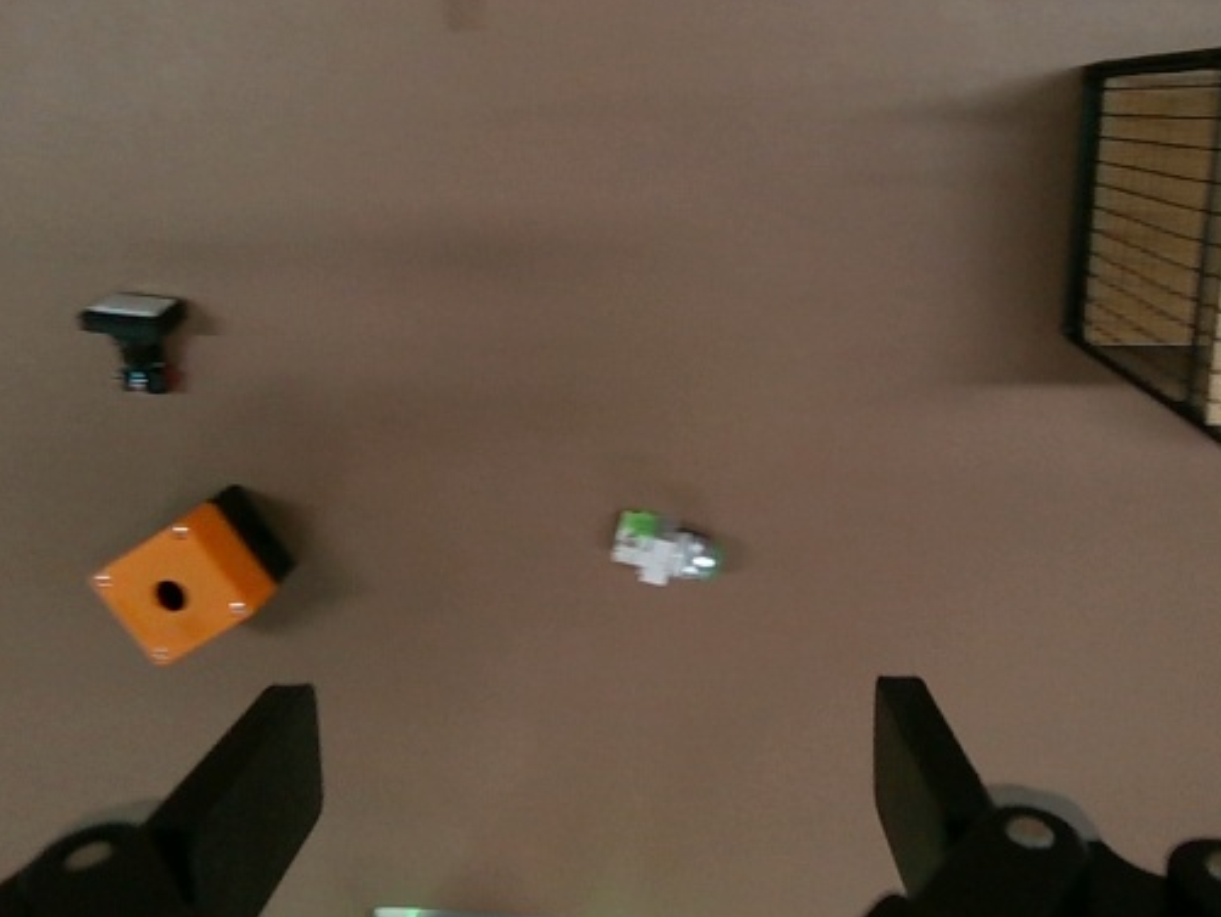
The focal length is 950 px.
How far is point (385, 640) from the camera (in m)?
0.647
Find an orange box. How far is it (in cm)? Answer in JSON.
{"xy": [181, 582], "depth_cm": 57.3}
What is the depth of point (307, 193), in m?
0.571
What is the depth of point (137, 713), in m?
0.679
